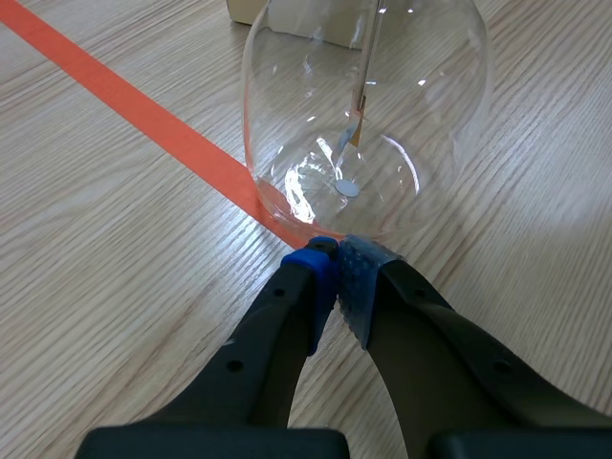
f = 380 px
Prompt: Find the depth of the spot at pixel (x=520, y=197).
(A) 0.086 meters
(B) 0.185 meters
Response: (B) 0.185 meters

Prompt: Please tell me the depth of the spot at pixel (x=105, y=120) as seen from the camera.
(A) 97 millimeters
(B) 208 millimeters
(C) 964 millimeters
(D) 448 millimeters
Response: (B) 208 millimeters

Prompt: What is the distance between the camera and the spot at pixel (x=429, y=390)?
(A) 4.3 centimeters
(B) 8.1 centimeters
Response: (B) 8.1 centimeters

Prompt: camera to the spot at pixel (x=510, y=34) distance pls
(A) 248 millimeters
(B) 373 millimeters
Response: (A) 248 millimeters

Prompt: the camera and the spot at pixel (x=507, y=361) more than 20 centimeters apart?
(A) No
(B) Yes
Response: (A) No

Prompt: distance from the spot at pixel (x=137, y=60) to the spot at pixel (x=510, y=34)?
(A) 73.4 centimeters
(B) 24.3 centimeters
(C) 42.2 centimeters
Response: (B) 24.3 centimeters

